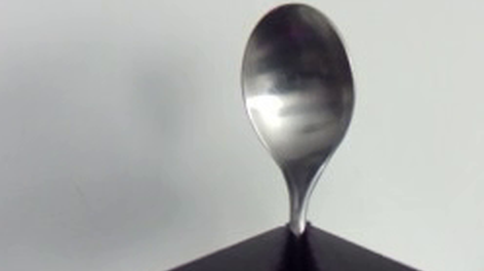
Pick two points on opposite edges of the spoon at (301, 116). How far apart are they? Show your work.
True size ≈ 2.4 cm
Endpoints: (256, 132), (354, 99)
Size in pixels = √((354 - 256)² + (132 - 99)²) = 103 px
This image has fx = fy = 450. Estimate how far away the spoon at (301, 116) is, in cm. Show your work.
Depth = focal length × true size / size in pixels = 450 × 2.4 / 103 = 10.5 cm
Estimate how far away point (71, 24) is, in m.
0.225
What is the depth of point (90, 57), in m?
0.220
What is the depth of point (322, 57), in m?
0.104
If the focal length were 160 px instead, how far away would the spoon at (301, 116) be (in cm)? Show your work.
Depth = focal length × true size / size in pixels = 160 × 2.4 / 103 = 3.7 cm
